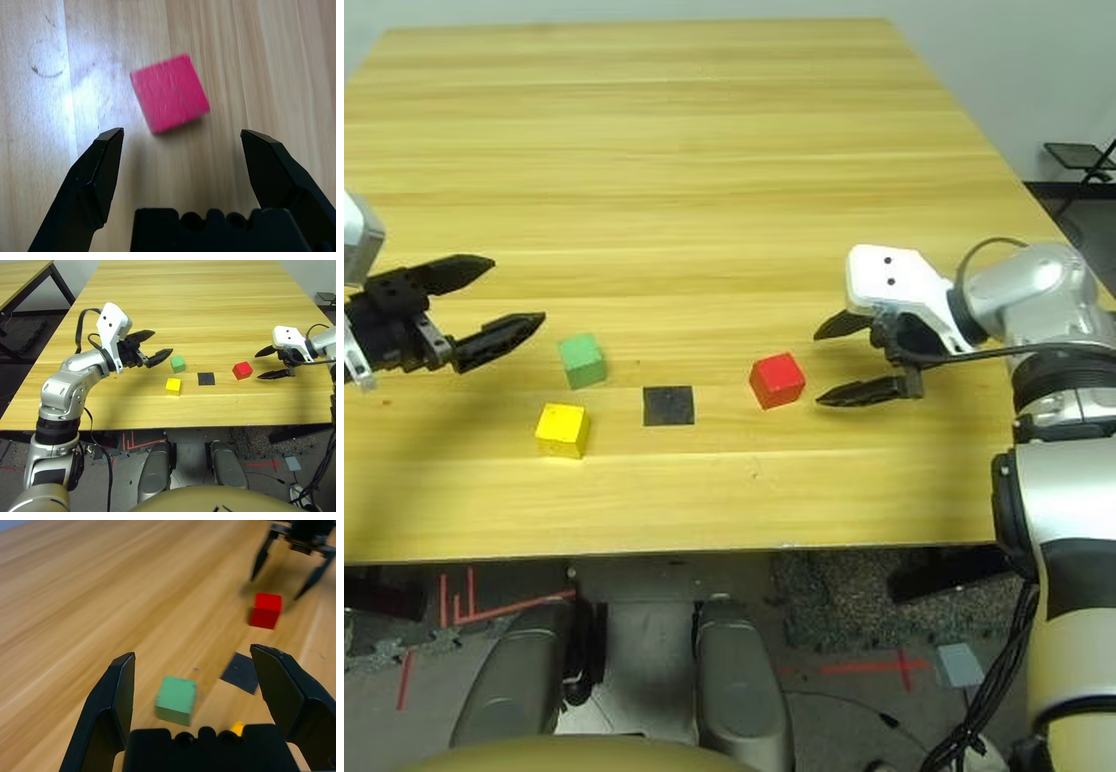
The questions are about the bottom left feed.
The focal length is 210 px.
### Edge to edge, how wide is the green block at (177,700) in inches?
1.7

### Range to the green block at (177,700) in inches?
9.0

